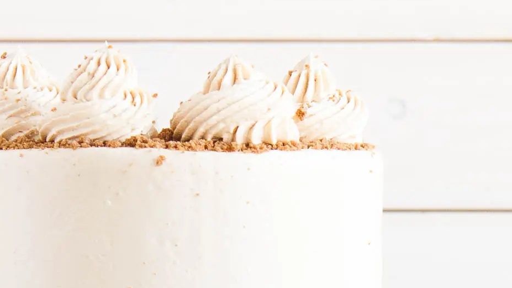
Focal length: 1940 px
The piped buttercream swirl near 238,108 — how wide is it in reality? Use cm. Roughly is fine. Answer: 5 cm
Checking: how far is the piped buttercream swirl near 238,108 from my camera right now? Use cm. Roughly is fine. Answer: 78 cm
